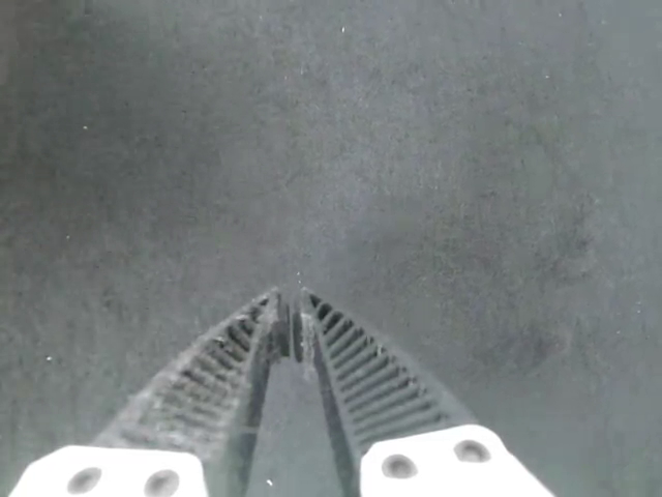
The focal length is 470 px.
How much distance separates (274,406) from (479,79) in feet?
0.55

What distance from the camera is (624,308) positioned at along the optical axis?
0.21 m

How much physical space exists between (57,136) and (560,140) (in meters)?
0.21

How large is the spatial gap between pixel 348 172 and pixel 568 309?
0.12 m

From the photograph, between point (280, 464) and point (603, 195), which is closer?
point (280, 464)

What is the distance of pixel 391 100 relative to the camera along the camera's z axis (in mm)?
206

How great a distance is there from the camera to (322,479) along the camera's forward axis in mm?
183

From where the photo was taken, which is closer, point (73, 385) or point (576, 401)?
point (73, 385)

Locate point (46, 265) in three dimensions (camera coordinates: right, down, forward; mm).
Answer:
(-103, 9, 175)

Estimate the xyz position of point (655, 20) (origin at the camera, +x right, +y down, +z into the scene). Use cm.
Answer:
(16.7, -11.2, 23.5)

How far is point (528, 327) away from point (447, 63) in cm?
12.3

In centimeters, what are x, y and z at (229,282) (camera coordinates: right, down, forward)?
(-3.8, 1.6, 18.5)

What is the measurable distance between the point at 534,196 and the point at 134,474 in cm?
19.5

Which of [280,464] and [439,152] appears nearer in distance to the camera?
[280,464]

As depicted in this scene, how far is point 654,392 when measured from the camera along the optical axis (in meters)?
0.21

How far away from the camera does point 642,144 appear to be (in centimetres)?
22.6

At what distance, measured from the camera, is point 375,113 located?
204 millimetres

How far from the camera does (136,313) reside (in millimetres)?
178

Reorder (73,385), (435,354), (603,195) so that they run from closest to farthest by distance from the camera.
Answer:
(73,385)
(435,354)
(603,195)

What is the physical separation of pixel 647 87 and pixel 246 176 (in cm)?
20.0

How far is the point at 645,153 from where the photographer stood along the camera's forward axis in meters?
0.23

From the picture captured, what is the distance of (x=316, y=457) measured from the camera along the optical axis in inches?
7.23

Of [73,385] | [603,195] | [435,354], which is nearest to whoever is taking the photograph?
[73,385]
